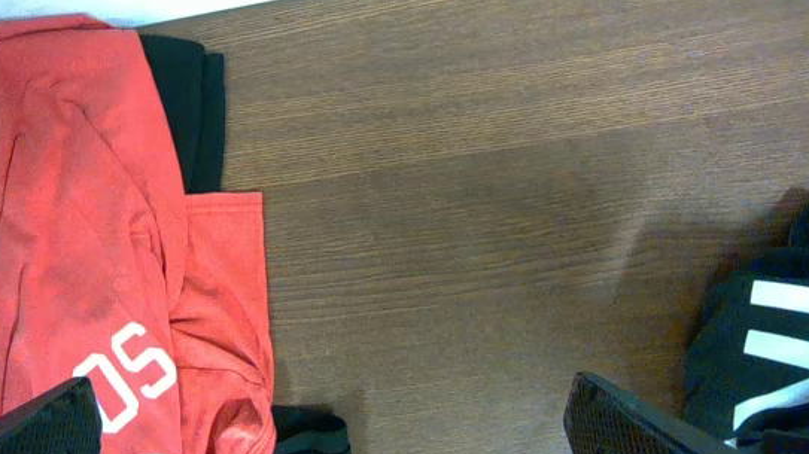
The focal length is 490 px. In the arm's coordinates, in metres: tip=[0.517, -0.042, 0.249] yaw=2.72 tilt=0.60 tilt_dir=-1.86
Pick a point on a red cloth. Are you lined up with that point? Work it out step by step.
Red cloth: pixel (72, 271)
Where the gripper would land if it went straight down: (366, 328)
Gap right in the image ≈ -0.204 m
Gap up in the image ≈ 0.037 m
Image right, in the arm's axes = (cos(yaw), sin(yaw)) = (cos(2.72), sin(2.72)) = (-0.912, 0.409)
Image up, in the arm's axes = (-sin(yaw), cos(yaw)) = (-0.409, -0.912)
Move = gap right × image right + gap up × image up = -0.204 × (-0.912, 0.409) + 0.037 × (-0.409, -0.912) = (0.171, -0.117) m
Goal = tip + move = (0.517, -0.042) + (0.171, -0.117) = (0.688, -0.159) m
Length of the move = √(0.171² + (-0.117)²) = 0.207 m
Lined up (within 0.02 m)? 0.207 ≥ 0.02, so no
